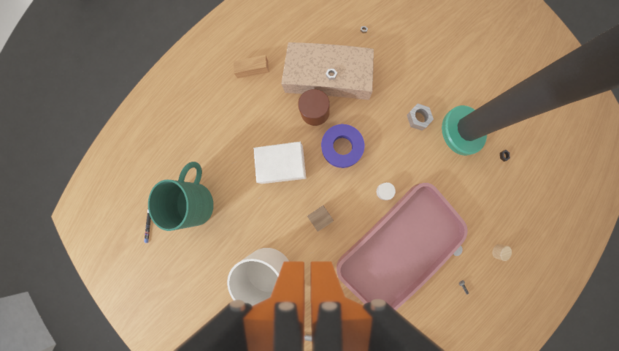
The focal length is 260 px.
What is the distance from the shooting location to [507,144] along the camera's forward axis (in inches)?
16.35

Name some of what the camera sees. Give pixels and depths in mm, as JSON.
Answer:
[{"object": "block", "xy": [320, 218], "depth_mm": 402}, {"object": "mug", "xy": [255, 276], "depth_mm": 427}, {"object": "cylinder", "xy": [314, 107], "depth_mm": 404}, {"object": "tray", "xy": [403, 248], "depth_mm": 414}, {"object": "cap", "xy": [385, 191], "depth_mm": 408}]

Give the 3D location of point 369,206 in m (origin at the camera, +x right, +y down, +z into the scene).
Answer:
(0.099, 0.051, 0.427)

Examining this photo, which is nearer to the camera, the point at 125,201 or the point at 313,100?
the point at 313,100

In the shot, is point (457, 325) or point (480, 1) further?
point (480, 1)

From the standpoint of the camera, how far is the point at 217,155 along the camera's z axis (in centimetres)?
45.4

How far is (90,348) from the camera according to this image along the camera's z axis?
108.4 cm

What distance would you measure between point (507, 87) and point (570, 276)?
0.468 m

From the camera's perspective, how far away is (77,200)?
47.6 cm

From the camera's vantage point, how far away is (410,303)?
1.332 feet

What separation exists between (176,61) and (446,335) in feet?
2.544

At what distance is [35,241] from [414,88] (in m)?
2.476

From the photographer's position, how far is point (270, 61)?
46.3 cm

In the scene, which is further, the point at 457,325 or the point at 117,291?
the point at 117,291

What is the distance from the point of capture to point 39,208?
1.200 meters

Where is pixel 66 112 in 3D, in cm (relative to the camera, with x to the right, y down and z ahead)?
(-167.0, -43.3, 123.6)

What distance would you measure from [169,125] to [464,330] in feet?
2.316

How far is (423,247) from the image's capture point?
16.17 inches
